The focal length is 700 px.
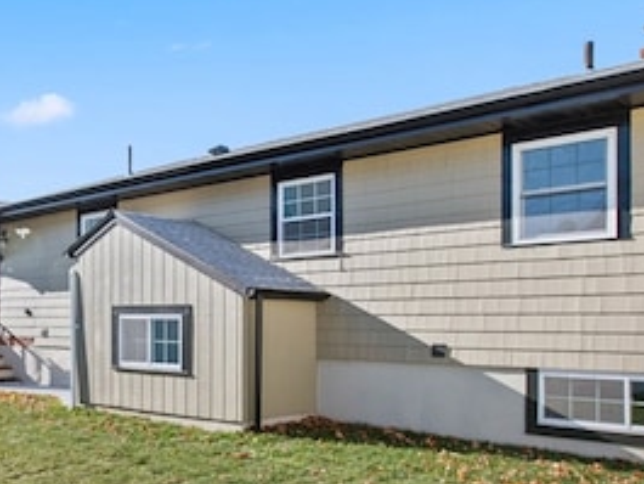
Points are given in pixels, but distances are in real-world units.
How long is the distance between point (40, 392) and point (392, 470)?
730cm

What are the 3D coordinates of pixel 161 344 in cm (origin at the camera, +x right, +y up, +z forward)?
(-231, -146, 979)

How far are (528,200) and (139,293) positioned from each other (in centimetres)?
518

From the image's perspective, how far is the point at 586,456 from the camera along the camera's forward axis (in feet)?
27.8

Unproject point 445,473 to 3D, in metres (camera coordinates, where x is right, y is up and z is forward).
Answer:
(1.21, -2.36, 7.31)

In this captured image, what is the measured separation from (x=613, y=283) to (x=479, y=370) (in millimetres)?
1742

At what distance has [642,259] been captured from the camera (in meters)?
8.43

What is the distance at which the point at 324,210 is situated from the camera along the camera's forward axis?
34.8ft

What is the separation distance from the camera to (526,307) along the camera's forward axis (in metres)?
8.95

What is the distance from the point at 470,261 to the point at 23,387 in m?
8.49

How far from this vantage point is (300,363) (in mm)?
9862

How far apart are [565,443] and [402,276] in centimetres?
280

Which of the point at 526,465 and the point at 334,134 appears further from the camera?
the point at 334,134

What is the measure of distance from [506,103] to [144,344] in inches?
220

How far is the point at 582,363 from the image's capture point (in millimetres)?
8588

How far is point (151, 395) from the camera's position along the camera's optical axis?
9650mm

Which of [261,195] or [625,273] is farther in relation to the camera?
[261,195]

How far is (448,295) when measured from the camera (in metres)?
9.43

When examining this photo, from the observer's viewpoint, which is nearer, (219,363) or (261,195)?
(219,363)

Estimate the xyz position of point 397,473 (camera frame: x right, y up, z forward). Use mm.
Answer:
(731, -2352, 7210)

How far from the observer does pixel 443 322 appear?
9.43 meters
